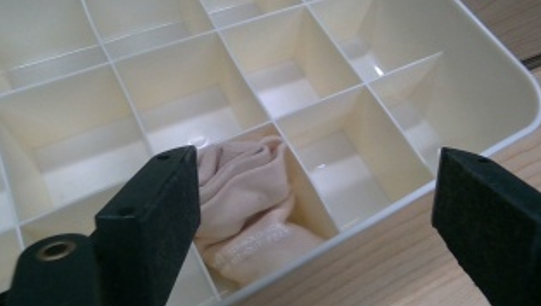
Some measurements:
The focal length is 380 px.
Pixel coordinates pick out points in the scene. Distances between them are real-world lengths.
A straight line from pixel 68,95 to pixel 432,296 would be 21.9 centimetres long.
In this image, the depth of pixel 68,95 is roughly 19.0 centimetres.
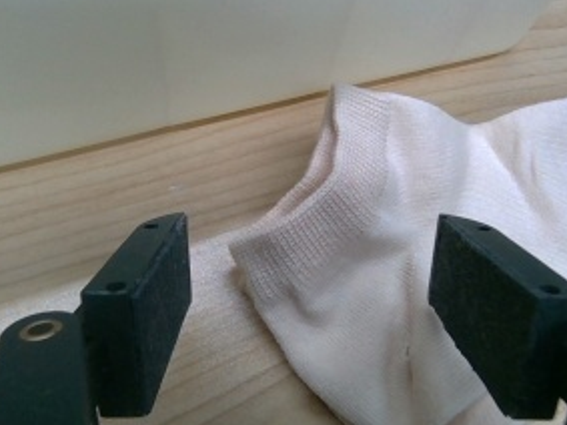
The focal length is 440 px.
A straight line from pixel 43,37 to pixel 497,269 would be 10.7 centimetres long.
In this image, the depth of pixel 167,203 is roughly 13.3 centimetres.
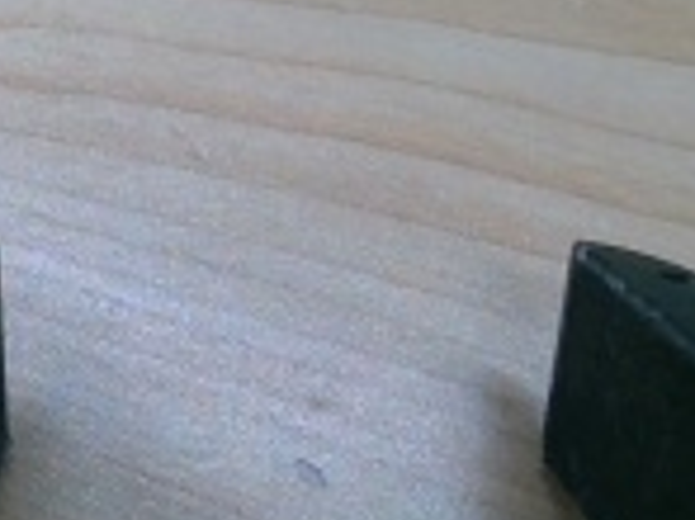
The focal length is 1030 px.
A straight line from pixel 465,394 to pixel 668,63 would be 5.6 centimetres long.
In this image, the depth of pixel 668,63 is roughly 13.9 centimetres.
